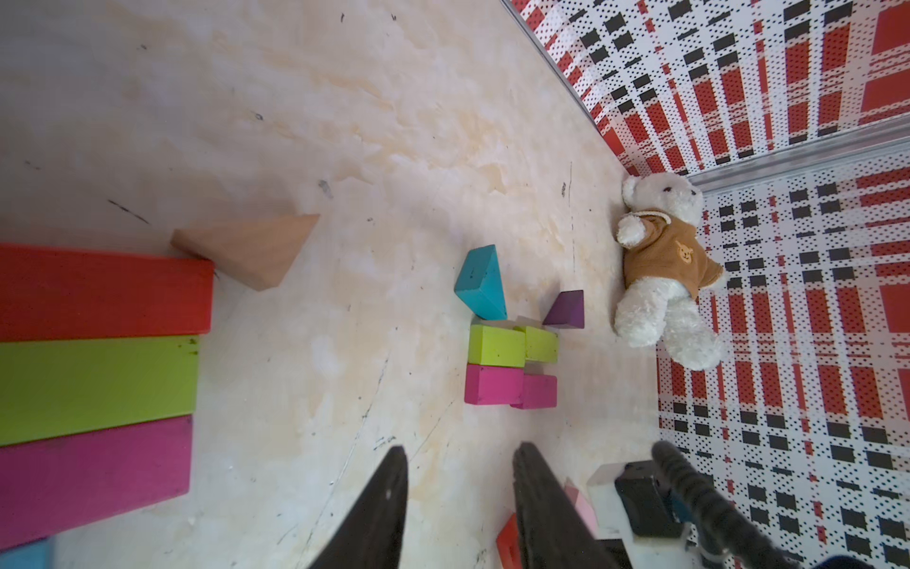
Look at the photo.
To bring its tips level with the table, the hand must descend 4.5 inches.
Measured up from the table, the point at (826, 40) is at 10.1 inches.
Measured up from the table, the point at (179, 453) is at 0.6 inches.
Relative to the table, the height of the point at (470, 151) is 0.0 inches.
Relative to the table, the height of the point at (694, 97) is 4.7 inches.
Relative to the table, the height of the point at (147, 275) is 0.6 inches.
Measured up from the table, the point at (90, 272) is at 0.6 inches.
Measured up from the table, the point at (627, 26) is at 2.9 inches.
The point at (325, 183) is 0.0 inches above the table.
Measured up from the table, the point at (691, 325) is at 3.3 inches.
